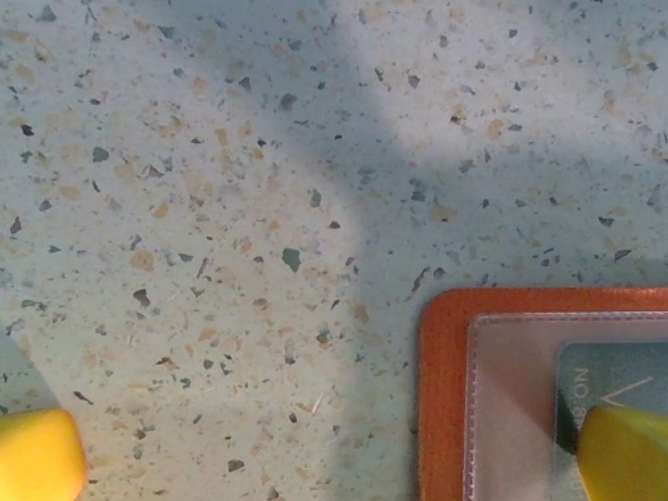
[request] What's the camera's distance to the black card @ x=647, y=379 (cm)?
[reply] Roughly 10.5 cm
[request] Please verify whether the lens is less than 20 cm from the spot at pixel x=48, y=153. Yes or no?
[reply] Yes
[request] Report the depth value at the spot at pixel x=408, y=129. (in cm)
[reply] Roughly 9.8 cm
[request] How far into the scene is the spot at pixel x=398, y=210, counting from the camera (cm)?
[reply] Roughly 9.8 cm
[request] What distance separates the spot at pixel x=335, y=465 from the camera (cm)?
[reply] Roughly 9.9 cm
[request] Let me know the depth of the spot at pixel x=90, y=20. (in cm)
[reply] Roughly 8.8 cm
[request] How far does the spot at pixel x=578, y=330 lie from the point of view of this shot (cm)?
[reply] Roughly 10.3 cm
